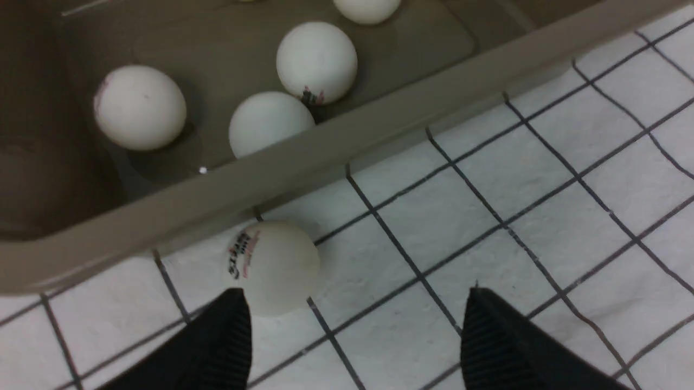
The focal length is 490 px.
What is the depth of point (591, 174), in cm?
26.1
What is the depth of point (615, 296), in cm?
23.0
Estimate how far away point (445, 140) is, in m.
0.268
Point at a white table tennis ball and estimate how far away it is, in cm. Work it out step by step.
Pixel: (138, 99)
Endpoints: (122, 146), (159, 71)
Size in pixels = √((159 − 122)² + (146 − 71)²) = 84 px
Actual size ≈ 4.2 cm
Depth = focal length × actual size ÷ size in pixels = 490 × 4.2 ÷ 84 = 24.5 cm
